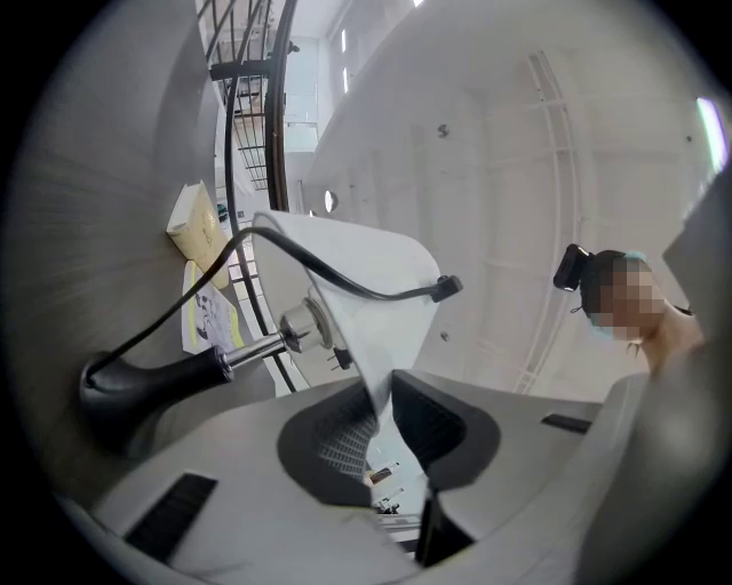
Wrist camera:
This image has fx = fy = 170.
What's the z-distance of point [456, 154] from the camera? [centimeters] 180.2
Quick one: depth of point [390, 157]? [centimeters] 256.8
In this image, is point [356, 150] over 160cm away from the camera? Yes.
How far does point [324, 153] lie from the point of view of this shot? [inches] 153.1
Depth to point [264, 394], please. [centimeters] 50.4
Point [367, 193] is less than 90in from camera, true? No.
